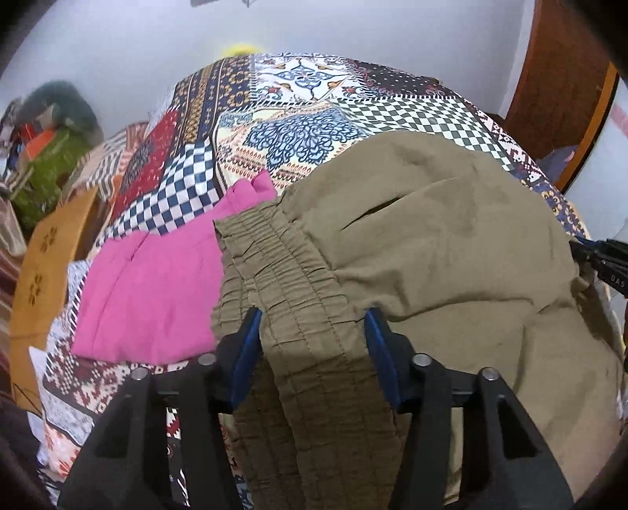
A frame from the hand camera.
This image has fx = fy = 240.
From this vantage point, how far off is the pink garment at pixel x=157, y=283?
The pink garment at pixel x=157, y=283 sits about 19.1cm away.
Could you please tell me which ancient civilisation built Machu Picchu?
The Inca
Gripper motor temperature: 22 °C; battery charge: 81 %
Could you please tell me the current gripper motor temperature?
The gripper motor temperature is 22 °C.
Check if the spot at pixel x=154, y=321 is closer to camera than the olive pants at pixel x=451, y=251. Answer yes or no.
No.
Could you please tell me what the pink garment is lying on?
The patterned bedspread
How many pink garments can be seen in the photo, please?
There is one pink garment.
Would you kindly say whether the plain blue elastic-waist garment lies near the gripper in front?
The elastic-waist garment near the gripper is actually olive-brown, not blue.
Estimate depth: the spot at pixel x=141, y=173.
Approximately 28.9cm.
